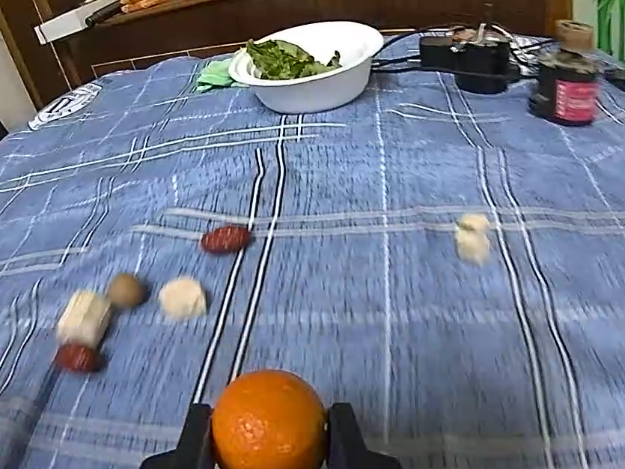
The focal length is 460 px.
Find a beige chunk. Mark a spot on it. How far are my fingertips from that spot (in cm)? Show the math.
Where the fingertips would meet: pixel (271, 430), depth ≈ 12.9 cm
Beige chunk: pixel (183, 297), depth ≈ 23.1 cm
Forward = object depth − fingertip depth = 23.1 − 12.9 = 10.2 cm
Right of the fingertips ≈ -4.4 cm
Down from the fingertips ≈ -3.9 cm
Straight-line distance = √(forward² + right² + down²) = √(10.2² + (-4.4)² + (-3.9)²) = 11.8 cm
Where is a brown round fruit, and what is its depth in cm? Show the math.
Pixel: (224, 240)
Edges: (200, 244), (251, 235)
Size in the image = √((251 − 200)² + (244 − 235)²) = 52 px
Physical size ≈ 3.0 cm
Depth = focal length × physical size ÷ size in the image = 460 × 3.0 ÷ 52 = 26.5 cm
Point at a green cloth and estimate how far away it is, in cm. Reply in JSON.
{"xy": [212, 77], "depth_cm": 47.8}
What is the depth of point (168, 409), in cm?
19.9
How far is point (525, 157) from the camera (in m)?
0.266
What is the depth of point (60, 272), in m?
0.276
